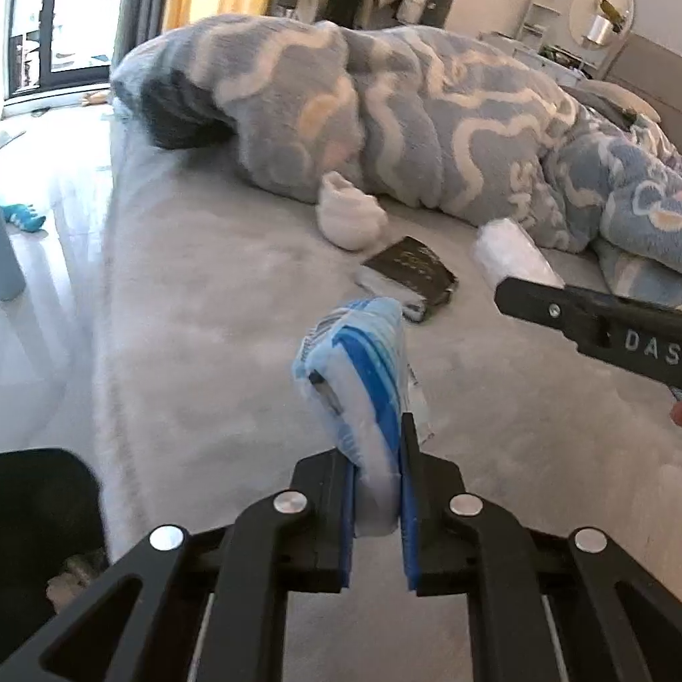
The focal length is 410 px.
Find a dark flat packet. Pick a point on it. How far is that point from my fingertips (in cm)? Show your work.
Where the fingertips would meet: pixel (375, 427), depth ≈ 13.1 cm
Dark flat packet: pixel (410, 275), depth ≈ 28.1 cm
Forward = object depth - fingertip depth = 28.1 - 13.1 = 15.0 cm
Right of the fingertips ≈ 2.4 cm
Down from the fingertips ≈ -6.6 cm
Distance = sqrt(forward^2 + right^2 + down^2) = sqrt(15.0^2 + 2.4^2 + (-6.6)^2) = 16.6 cm
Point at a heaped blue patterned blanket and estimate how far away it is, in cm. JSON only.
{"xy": [433, 119], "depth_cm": 34.9}
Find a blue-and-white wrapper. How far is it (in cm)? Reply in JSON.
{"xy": [363, 379], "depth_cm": 9.1}
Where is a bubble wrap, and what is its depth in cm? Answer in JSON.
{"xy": [517, 252], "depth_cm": 19.9}
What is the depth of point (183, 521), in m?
0.142
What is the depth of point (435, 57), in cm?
36.9
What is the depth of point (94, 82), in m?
1.499
